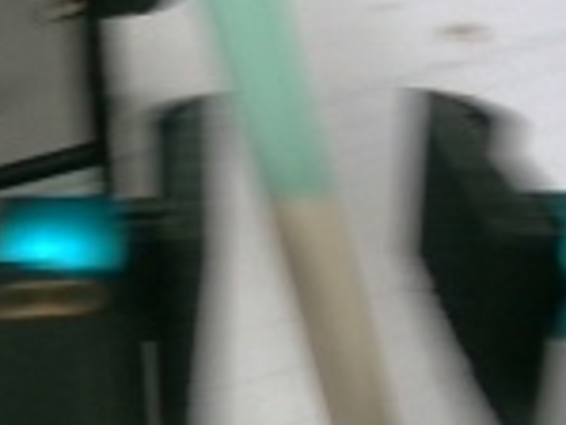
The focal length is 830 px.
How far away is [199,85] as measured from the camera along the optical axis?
0.402 meters

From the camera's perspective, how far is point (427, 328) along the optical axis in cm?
26.2

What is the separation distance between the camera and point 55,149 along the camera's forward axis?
158.9 cm

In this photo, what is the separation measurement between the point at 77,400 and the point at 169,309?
0.018m

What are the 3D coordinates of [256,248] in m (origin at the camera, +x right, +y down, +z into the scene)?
(-0.010, 0.013, 0.305)

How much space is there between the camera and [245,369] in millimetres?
263

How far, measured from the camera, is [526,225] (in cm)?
7.9

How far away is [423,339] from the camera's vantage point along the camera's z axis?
0.258 m

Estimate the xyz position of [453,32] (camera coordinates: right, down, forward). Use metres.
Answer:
(0.081, -0.087, 0.395)

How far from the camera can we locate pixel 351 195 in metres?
0.316

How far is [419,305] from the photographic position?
269 millimetres

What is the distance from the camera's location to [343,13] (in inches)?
16.97

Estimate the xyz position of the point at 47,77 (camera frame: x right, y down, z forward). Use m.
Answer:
(-0.543, -0.310, 1.851)

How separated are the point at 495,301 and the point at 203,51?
0.367 metres
